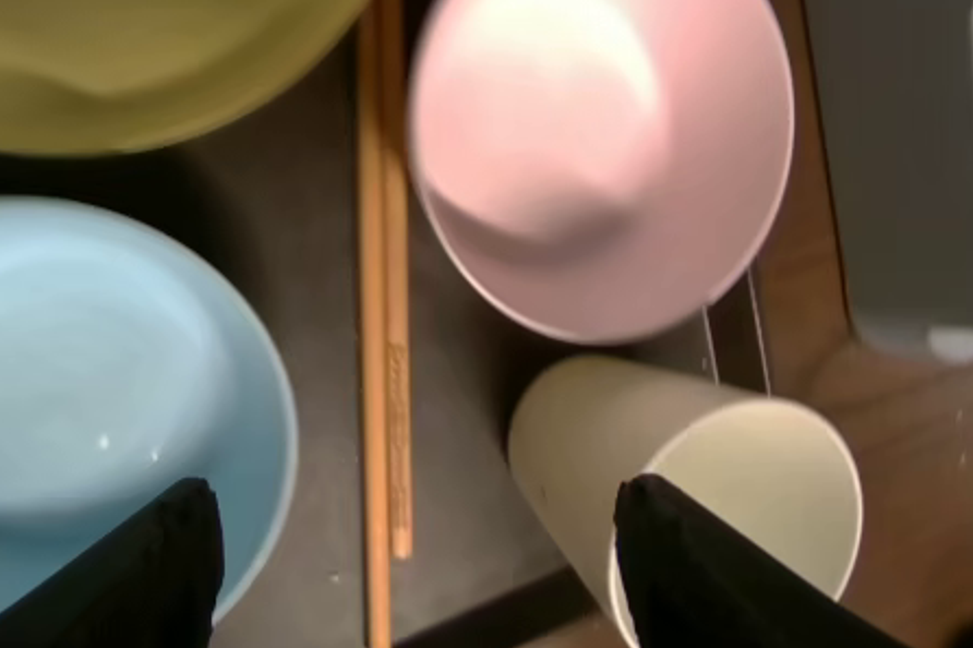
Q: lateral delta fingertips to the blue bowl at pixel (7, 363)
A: 11.2 cm to the left to line up with the blue bowl at pixel (7, 363).
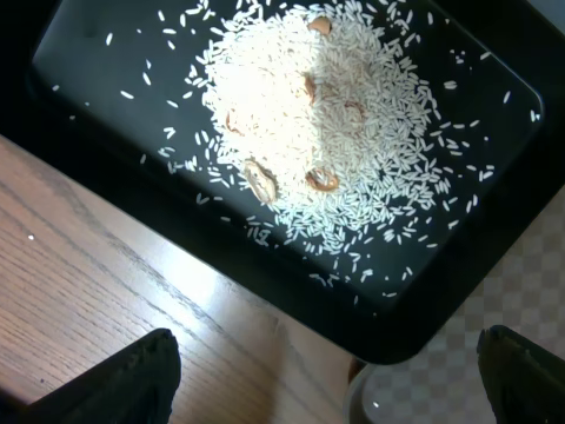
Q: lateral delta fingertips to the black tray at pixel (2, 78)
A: 16.4 cm to the left to line up with the black tray at pixel (2, 78).
